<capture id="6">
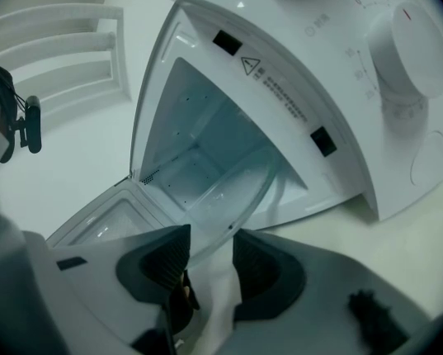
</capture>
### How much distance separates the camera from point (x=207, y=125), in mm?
361 millimeters

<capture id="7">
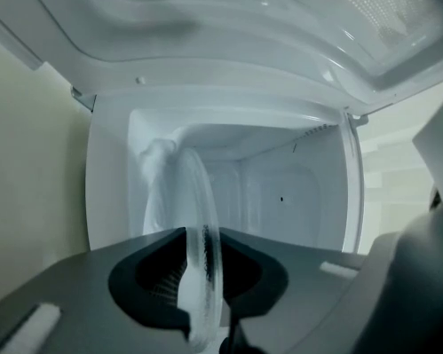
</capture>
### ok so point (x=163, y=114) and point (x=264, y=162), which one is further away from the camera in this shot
point (x=264, y=162)

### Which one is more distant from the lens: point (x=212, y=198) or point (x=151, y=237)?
point (x=212, y=198)

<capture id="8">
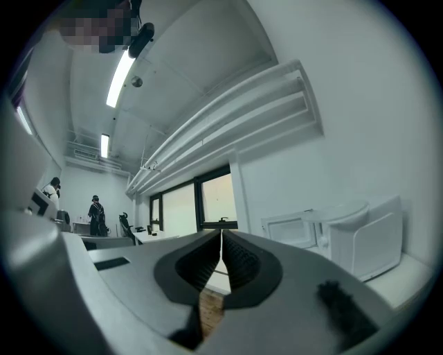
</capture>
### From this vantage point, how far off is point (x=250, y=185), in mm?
1067 millimeters

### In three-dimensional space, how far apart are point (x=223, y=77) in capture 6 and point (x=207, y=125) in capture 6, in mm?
299 millimeters

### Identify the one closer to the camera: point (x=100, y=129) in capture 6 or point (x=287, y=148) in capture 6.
point (x=287, y=148) in capture 6

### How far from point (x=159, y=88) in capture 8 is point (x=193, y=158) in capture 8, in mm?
1569 millimeters

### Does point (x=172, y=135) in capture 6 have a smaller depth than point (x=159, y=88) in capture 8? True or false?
true

